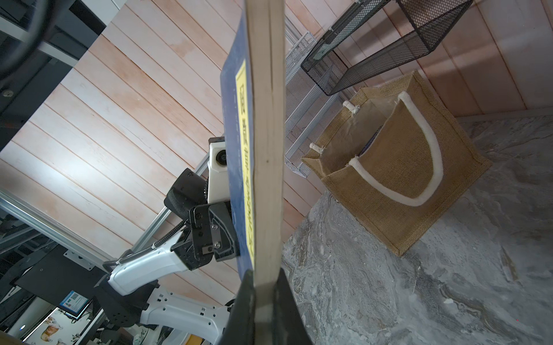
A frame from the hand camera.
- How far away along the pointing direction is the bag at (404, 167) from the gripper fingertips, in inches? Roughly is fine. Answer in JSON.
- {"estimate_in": 11}
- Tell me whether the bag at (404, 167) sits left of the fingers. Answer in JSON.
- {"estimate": false}
